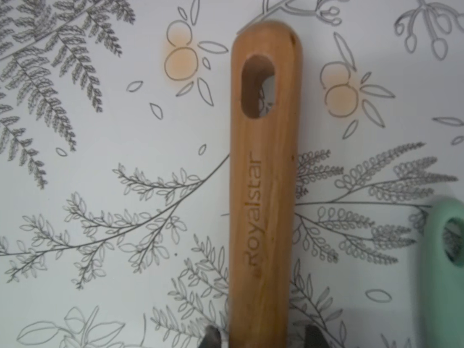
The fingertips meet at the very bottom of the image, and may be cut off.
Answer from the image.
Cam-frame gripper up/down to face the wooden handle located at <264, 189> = up
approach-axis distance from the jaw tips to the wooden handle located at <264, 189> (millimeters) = 9
